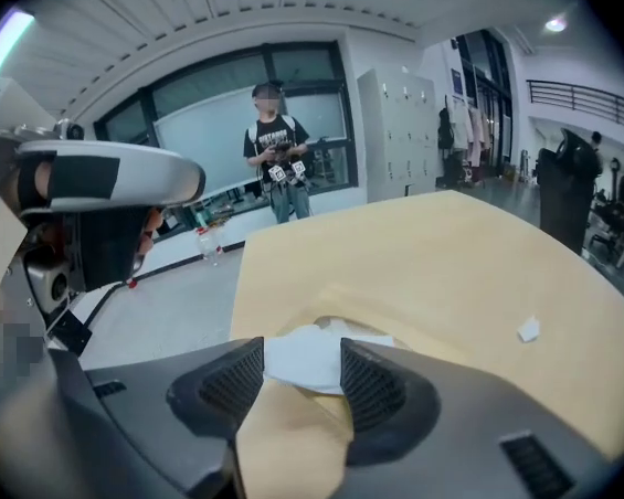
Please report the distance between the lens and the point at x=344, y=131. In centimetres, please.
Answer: 211.4 centimetres, roughly.
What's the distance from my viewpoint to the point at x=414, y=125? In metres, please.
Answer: Somewhere near 1.542 metres.
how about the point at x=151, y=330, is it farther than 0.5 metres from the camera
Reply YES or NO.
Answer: YES
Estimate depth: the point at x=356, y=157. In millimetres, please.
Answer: Approximately 2245 millimetres.
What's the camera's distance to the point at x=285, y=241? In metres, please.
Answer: It's about 0.492 metres away.
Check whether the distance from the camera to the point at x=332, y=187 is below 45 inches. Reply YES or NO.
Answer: NO
